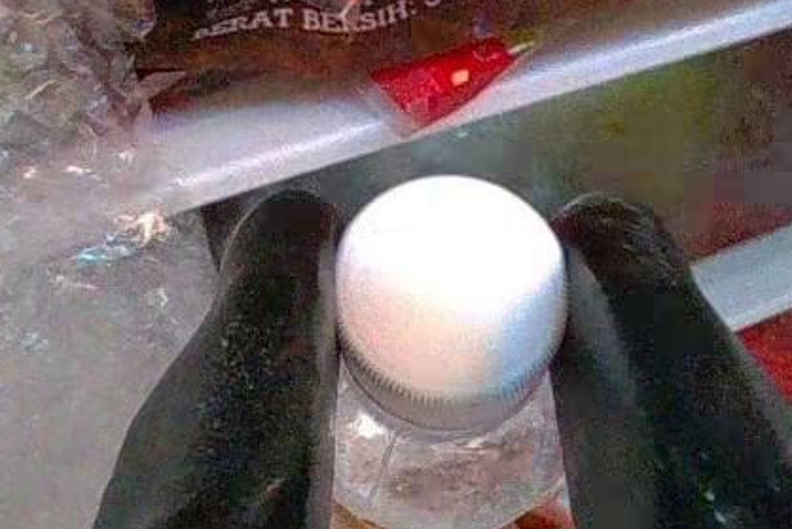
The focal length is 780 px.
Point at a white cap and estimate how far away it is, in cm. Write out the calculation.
Position in the image: (450, 279)
Edge pixels: (450, 177), (450, 427)
Size in pixels = 427 − 177 = 250 px
Real size ≈ 2.9 cm
Depth = focal length × real size ÷ size in pixels = 780 × 2.9 ÷ 250 = 9.0 cm
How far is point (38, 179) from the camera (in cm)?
14.6
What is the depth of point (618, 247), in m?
0.086
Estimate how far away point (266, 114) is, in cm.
18.1
